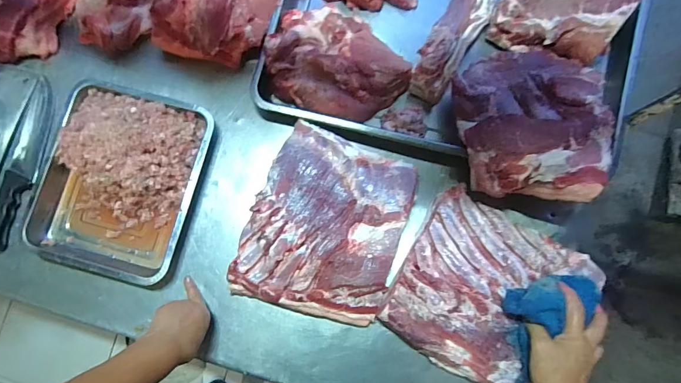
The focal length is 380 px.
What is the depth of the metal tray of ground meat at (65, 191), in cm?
61.2
